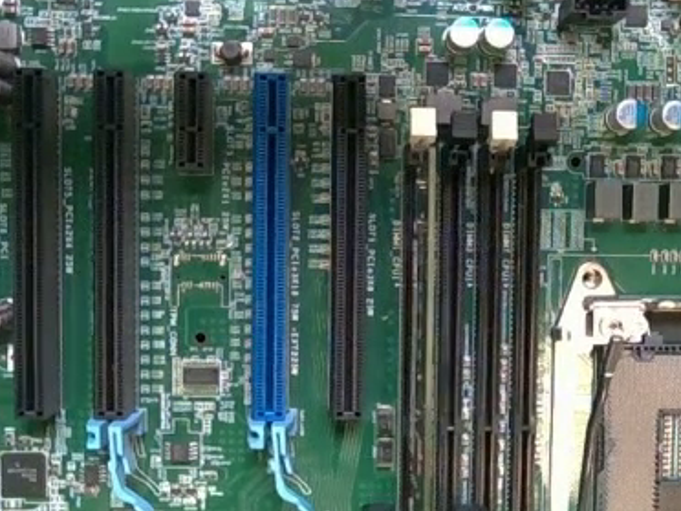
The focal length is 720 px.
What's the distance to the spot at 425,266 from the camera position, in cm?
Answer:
19.7 centimeters
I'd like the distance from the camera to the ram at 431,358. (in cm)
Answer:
19.8 centimeters
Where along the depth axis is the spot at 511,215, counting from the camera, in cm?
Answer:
19.8 centimeters
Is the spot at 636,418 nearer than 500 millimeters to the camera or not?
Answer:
Yep
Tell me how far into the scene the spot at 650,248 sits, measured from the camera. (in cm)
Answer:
19.9 centimeters
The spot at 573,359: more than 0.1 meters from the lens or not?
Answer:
Yep
